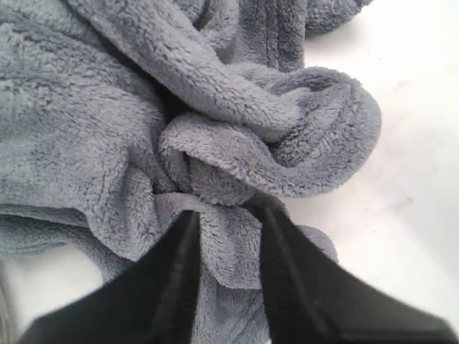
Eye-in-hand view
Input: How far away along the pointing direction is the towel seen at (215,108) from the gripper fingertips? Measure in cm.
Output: 4 cm.
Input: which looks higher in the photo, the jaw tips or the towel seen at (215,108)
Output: The towel seen at (215,108).
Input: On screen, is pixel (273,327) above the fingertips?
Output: No.
